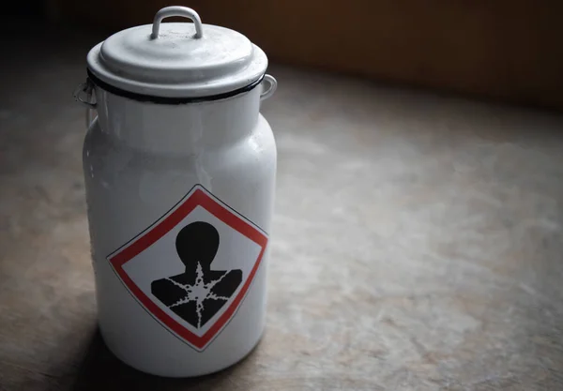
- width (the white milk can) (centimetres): 13.2
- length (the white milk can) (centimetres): 26.1
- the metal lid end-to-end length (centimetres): 12.0
